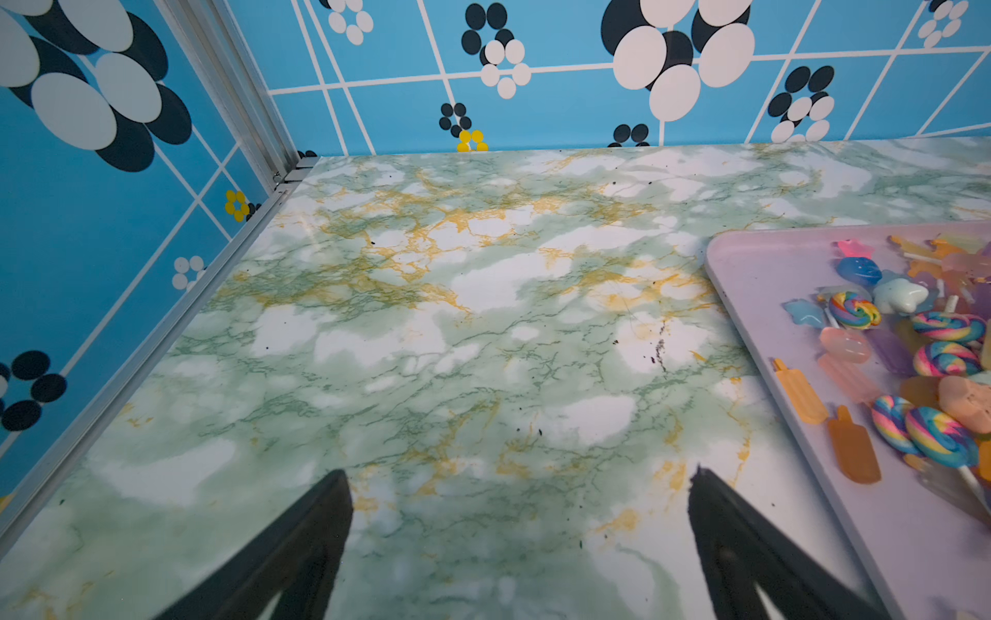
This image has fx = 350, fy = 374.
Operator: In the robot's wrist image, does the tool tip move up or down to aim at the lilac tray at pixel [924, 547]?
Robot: down
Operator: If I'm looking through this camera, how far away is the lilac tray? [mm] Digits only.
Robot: 147
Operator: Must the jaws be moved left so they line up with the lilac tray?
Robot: no
